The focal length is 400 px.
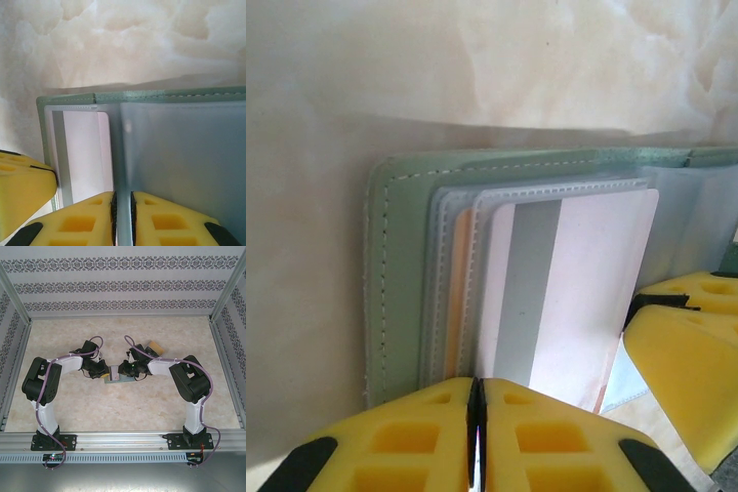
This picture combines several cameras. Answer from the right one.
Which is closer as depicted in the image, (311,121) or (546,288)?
(311,121)

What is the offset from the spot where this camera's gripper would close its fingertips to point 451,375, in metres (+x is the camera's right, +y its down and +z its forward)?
(-0.006, -0.006, -0.004)

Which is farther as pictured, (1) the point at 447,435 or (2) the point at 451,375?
(2) the point at 451,375

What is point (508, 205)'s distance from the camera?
7.9cm

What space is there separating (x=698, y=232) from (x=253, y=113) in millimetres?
135

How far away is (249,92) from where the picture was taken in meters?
0.055

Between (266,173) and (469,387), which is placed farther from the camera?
(469,387)

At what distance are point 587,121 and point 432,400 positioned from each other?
0.074m

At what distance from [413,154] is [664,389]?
93 millimetres

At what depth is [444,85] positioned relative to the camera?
7.3 cm

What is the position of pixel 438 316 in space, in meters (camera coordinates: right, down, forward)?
(-0.011, 0.014, 0.082)

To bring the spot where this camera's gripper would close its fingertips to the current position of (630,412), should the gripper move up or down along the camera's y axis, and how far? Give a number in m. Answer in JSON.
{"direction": "down", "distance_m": 0.044}

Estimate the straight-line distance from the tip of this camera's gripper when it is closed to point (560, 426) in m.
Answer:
0.028

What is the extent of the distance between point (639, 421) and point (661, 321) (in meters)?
0.118

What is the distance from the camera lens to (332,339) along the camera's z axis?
0.256 ft

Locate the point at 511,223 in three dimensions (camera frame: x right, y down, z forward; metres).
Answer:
(0.004, -0.004, 0.081)

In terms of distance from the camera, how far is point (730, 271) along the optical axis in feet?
0.533

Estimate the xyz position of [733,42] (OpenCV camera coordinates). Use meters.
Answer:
(0.075, -0.063, 0.128)

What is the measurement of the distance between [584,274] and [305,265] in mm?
66

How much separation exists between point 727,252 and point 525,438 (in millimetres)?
131

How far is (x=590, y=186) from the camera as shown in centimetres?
9.3

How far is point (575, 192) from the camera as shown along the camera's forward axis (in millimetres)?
90

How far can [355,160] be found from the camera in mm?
68

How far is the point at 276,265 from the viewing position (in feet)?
0.216

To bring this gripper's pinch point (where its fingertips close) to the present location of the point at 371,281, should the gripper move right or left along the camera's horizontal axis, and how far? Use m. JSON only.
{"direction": "left", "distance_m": 0.018}
